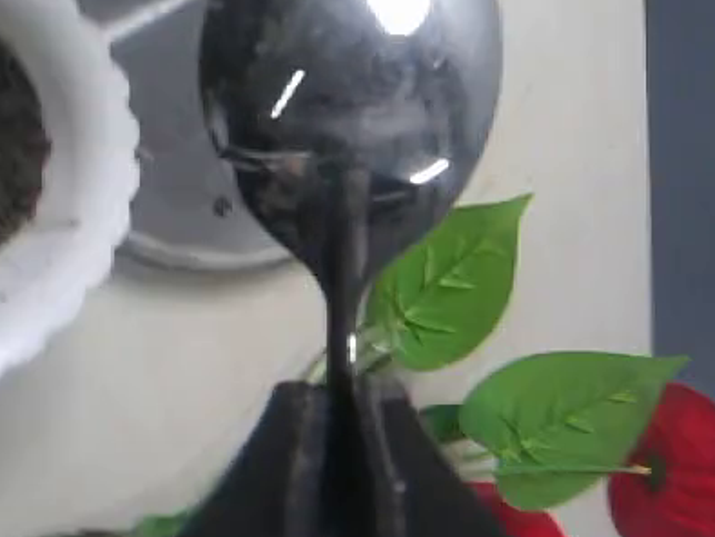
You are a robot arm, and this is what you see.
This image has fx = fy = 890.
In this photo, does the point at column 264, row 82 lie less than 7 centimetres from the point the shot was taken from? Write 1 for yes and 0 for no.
0
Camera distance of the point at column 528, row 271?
56.6 centimetres
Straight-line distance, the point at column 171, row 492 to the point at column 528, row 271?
26.8 centimetres
